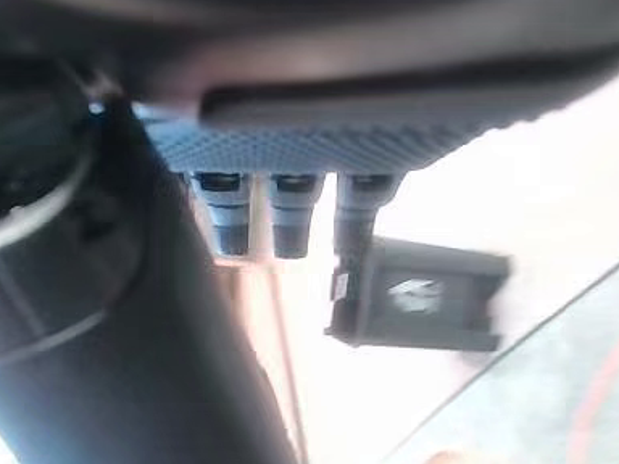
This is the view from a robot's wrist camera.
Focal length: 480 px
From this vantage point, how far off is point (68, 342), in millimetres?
It's about 62 millimetres away.
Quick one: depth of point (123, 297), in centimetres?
Maybe 6.5 centimetres.
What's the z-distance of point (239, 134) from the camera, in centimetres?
Point (239, 134) sits about 6.9 centimetres away.
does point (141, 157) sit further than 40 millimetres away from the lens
yes
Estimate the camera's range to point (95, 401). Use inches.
About 2.6 inches from the camera.
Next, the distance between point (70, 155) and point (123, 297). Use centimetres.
~2.0 centimetres
